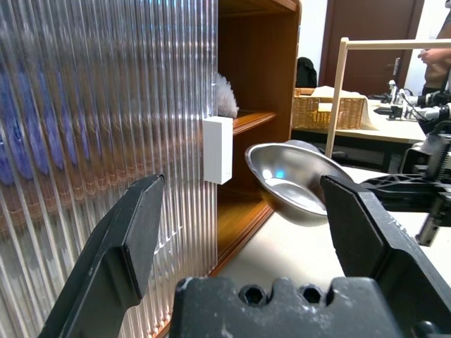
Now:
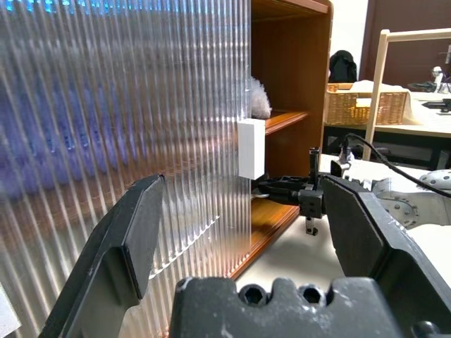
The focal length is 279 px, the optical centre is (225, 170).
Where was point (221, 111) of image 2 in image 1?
[184, 107]
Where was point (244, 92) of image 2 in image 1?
[210, 87]
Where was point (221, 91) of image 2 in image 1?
[185, 84]
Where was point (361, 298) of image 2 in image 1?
on the gripper
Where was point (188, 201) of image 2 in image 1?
hidden
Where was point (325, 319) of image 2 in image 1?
on the gripper
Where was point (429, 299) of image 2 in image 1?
on the gripper
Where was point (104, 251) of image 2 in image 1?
on the gripper
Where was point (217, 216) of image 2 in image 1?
[180, 225]
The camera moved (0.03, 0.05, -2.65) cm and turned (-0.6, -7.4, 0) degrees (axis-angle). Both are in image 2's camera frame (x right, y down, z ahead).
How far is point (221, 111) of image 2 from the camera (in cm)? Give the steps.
Same point in image 1: (184, 107)
Lens distortion: small
With the camera's turn undone = (184, 107) rotated by (0.6, 7.4, 0) degrees = (220, 105)
Disparity in y = 105 - 111 = -6 px, too small to triangulate
Depth ≈ 23.5 cm
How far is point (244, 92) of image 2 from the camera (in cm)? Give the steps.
Same point in image 1: (210, 87)
Lens distortion: small
With the camera's turn undone = (210, 87) rotated by (0.6, 7.4, 0) degrees = (246, 84)
Disparity in y = 84 - 92 = -8 px, too small to triangulate
Depth ≈ 25.4 cm
